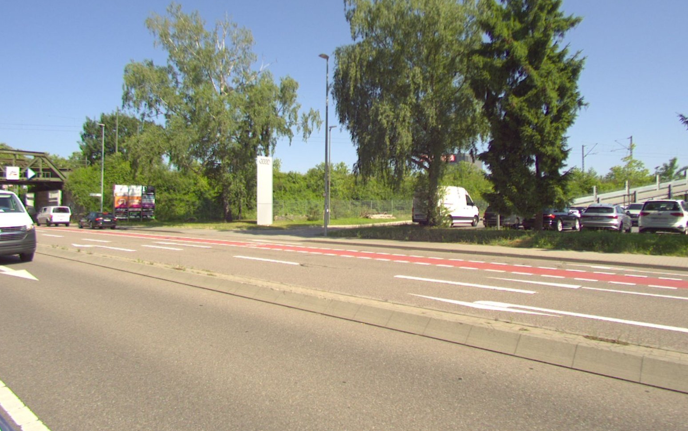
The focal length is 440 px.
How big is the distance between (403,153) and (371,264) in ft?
34.3

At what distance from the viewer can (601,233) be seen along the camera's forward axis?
19608mm

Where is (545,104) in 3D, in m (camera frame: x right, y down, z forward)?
(8.03, -4.28, 17.49)

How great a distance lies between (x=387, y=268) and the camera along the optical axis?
11.3m

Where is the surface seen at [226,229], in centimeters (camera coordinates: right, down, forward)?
(-889, 101, 3351)

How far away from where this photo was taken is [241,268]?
1076cm

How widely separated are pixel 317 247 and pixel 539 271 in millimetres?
10085

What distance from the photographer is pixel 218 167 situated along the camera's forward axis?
40941mm

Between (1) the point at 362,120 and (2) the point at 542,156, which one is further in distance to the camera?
(1) the point at 362,120

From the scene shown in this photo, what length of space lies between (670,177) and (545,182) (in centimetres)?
7313

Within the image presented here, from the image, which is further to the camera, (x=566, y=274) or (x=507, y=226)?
(x=507, y=226)

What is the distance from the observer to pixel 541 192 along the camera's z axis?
739 inches

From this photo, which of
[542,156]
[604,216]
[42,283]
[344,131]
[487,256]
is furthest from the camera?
[344,131]

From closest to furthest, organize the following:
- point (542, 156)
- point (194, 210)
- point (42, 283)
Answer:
point (42, 283), point (542, 156), point (194, 210)

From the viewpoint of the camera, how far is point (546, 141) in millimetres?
17683

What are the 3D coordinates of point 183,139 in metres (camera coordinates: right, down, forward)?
(-12.22, -5.61, 33.48)

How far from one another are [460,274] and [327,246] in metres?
10.7

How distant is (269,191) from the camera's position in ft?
125

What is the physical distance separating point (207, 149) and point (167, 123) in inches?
188

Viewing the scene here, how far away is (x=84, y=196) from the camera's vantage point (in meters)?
50.8

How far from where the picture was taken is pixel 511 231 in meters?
21.4

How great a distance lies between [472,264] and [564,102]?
9.09 meters

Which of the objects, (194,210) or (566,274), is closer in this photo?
(566,274)
